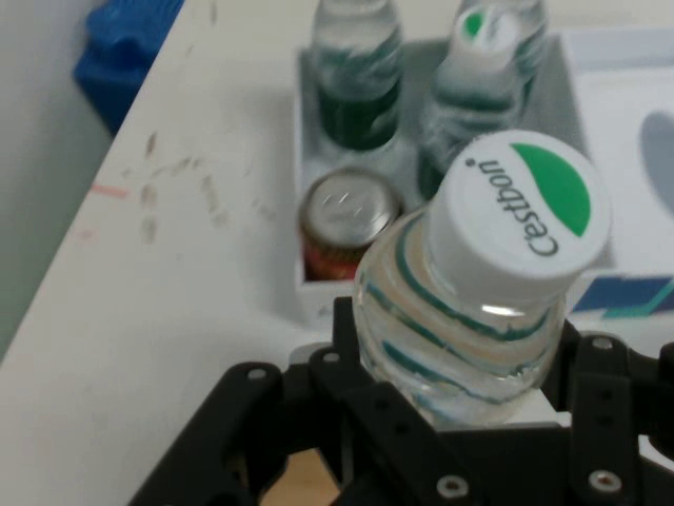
### What's the distance to the white cap seen at x=523, y=219 from the camera position? Use cm. No need to be exact. Write numbers in words.
Thirteen centimetres

### How far into the scene is the bottle seen at x=463, y=326, counting from the camera? Use cm. No need to be exact. Write numbers in words.
Fifteen centimetres

### Tell me which of the spot at x=137, y=111 and the can seen at x=343, y=226 sits nearer to the lens.
The can seen at x=343, y=226

### how far away is the white box seen at x=316, y=295 from the camera in this shot
Use cm. No need to be exact. Write numbers in words.
Thirty-nine centimetres

### Estimate the true distance between the bottle seen at x=463, y=326 and the can seen at x=343, y=226. Use cm. No need to be exact. Write numbers in words.
Twenty-one centimetres

### The spot at x=234, y=211 or the spot at x=355, y=216, farther from camera?
The spot at x=234, y=211

### Let me know the depth of the spot at x=98, y=140. Use cm. No need to be exact. Write numbers in words.
Seventy-four centimetres

